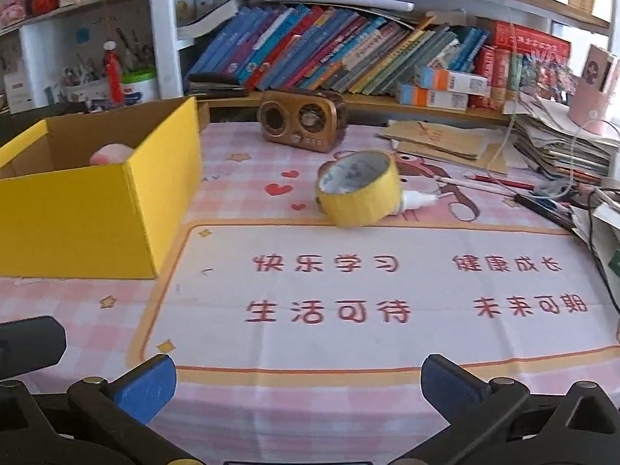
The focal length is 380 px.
**For my depth test, please say which of the cardboard box at (33,209) and the yellow tape roll at (351,193) is the farther object.**
yellow tape roll

**Tell me how wide the yellow tape roll at (351,193) is. [cm] Round it.**
9

